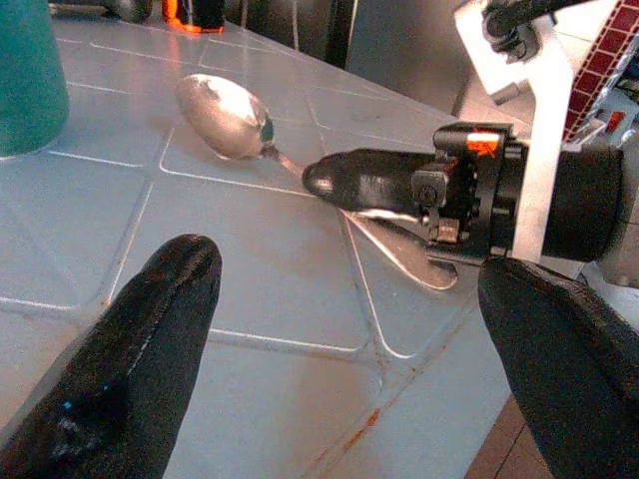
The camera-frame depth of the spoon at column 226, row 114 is 24 cm.
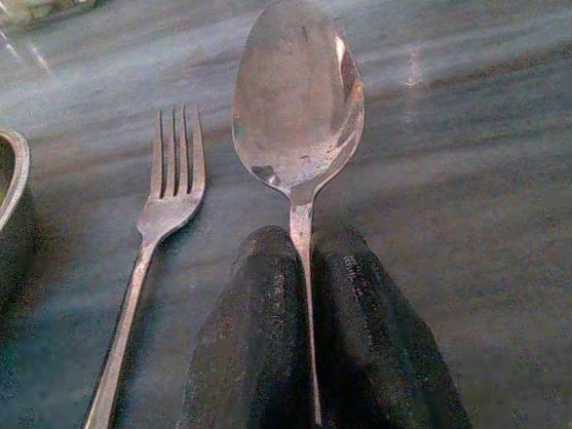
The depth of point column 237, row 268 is 8 cm.
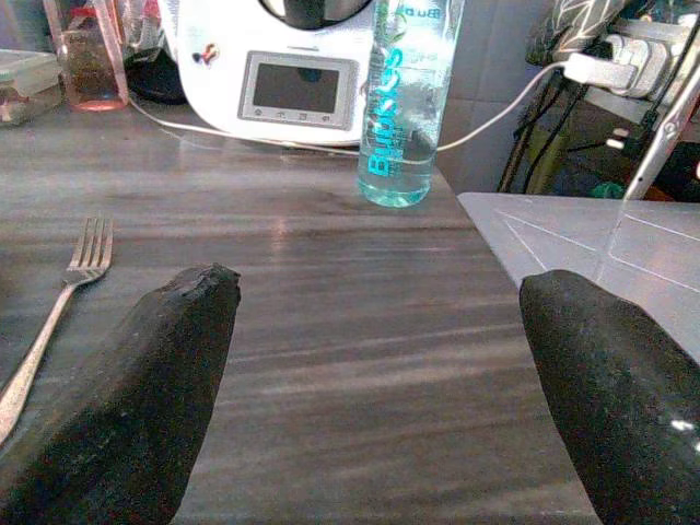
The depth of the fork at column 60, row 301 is 24 cm.
